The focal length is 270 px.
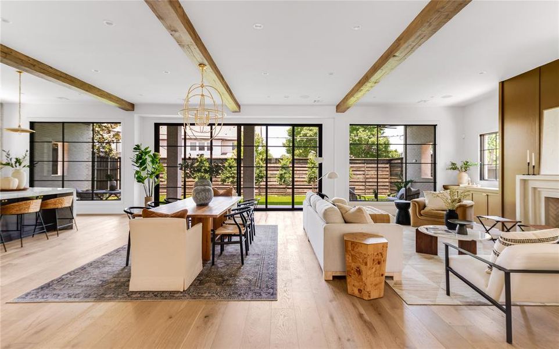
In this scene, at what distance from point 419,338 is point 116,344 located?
2123mm

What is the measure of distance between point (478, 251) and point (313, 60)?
376 cm

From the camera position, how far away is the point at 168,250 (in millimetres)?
2652

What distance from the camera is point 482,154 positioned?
22.4 feet

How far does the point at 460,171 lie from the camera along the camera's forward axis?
7199 millimetres

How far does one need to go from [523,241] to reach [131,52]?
500 centimetres

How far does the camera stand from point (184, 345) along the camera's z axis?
1880 millimetres

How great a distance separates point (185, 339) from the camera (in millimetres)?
1945

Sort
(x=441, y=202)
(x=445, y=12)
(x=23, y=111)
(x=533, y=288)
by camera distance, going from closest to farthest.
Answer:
(x=533, y=288)
(x=445, y=12)
(x=441, y=202)
(x=23, y=111)

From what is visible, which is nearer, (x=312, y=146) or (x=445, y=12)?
(x=445, y=12)

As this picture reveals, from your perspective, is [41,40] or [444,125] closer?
[41,40]

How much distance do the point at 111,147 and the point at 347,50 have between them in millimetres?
6816

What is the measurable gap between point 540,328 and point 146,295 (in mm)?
3284

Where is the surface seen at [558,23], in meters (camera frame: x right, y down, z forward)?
(3.26, -1.77, 3.21)

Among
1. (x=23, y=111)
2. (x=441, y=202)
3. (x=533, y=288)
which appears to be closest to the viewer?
(x=533, y=288)

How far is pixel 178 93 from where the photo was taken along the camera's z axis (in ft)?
20.7

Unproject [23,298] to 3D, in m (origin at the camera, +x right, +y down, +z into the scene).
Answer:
(-2.40, 1.16, 2.57)

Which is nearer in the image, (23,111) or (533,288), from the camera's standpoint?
(533,288)

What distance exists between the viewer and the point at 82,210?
7.38 meters

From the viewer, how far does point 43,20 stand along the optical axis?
319 cm

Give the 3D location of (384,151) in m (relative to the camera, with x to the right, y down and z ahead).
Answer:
(2.97, -0.65, 7.77)

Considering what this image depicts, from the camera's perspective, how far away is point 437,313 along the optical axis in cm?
230

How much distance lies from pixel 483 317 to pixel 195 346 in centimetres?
227
